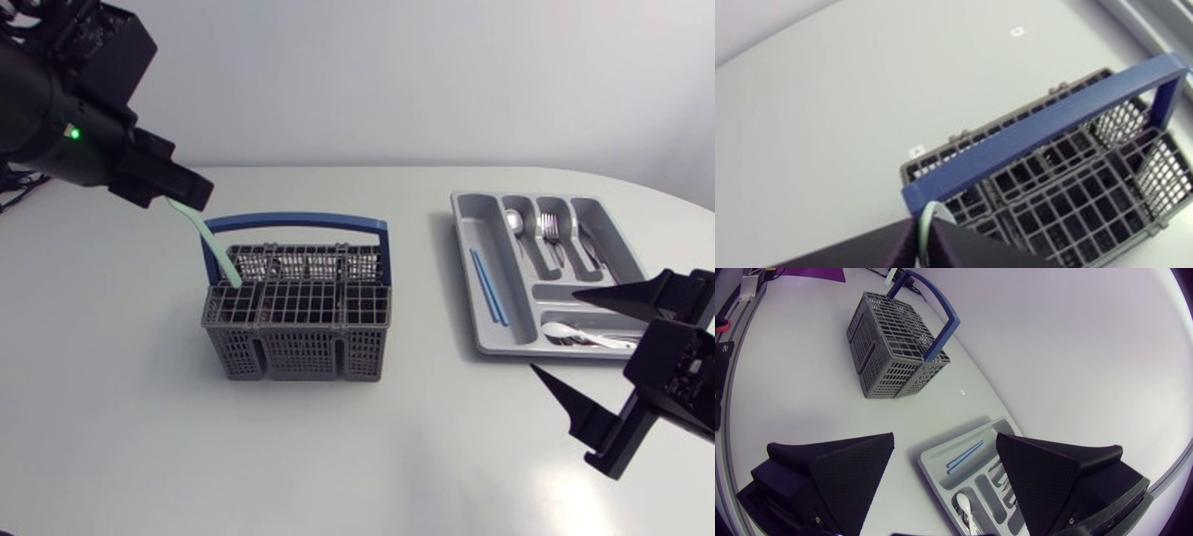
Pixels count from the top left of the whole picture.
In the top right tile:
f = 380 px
Tell me if the basket at (x=1063, y=182) is farther away than pixel (x=1122, y=264). Write 1 for yes and 0 for no.
0
Estimate how far from the lens pixel (x=937, y=7) is.
59.4 centimeters
Based on this photo, what's the distance between the basket at (x=1063, y=182) and pixel (x=1173, y=256)?
18.9 centimeters
